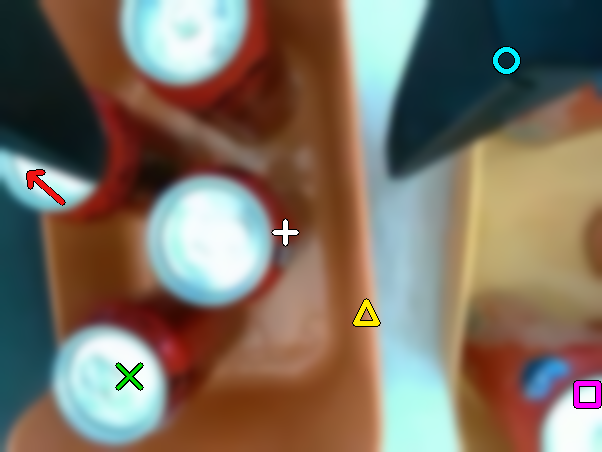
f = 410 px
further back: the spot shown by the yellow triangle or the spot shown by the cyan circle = The spot shown by the yellow triangle
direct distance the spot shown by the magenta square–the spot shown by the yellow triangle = 84 mm
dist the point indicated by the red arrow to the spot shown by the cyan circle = 184 mm
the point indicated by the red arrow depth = 170 mm
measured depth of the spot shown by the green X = 174 mm
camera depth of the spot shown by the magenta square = 153 mm
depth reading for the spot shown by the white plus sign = 176 mm
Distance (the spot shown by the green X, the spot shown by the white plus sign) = 92 mm
